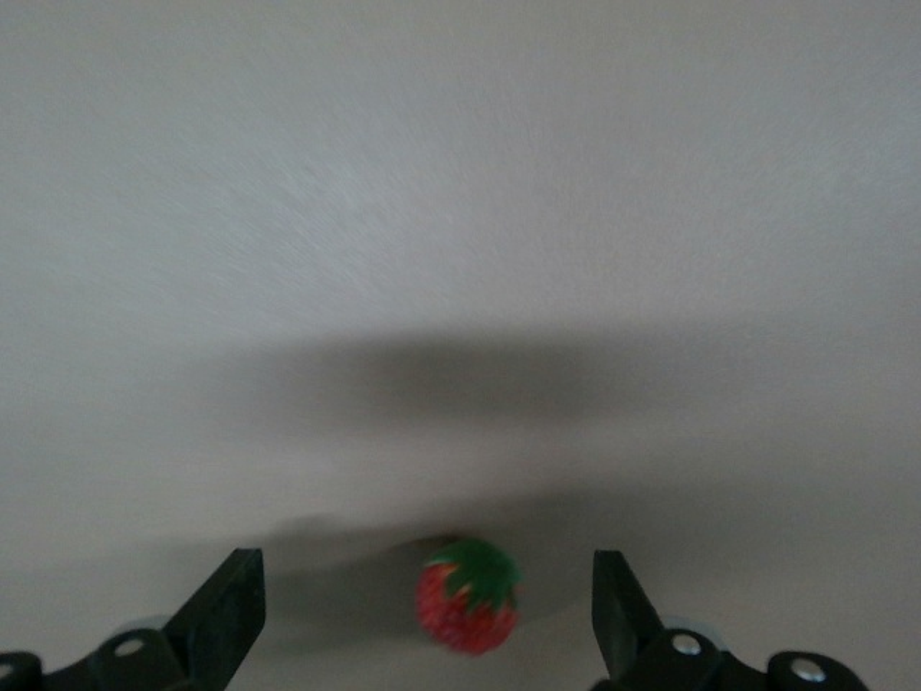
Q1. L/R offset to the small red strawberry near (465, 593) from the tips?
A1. Right: 0.010 m.

